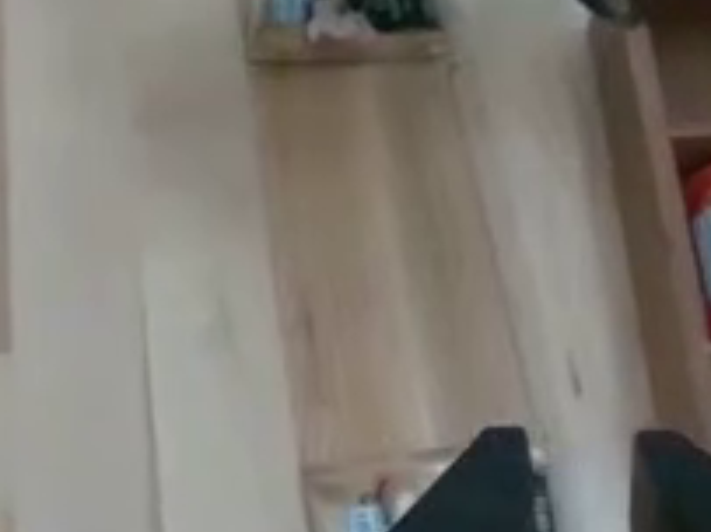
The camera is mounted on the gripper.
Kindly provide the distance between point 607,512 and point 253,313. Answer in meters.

0.134m

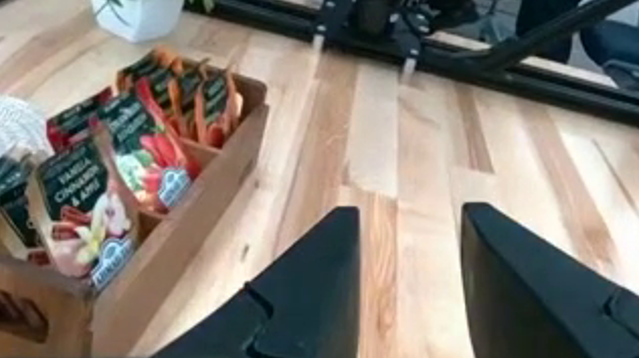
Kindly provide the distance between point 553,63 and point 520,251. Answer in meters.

0.826m

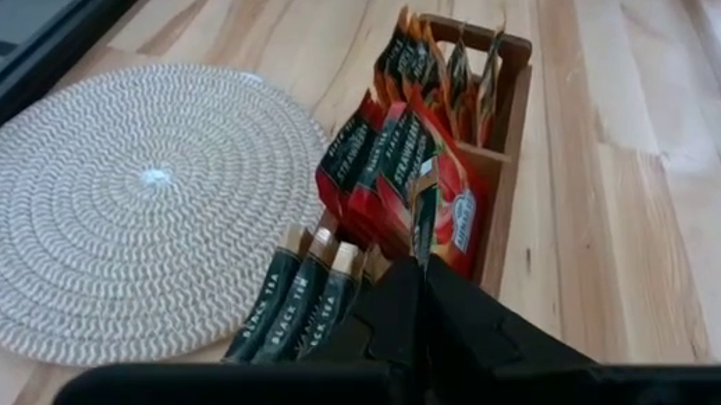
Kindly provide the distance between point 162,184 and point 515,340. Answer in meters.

0.225m

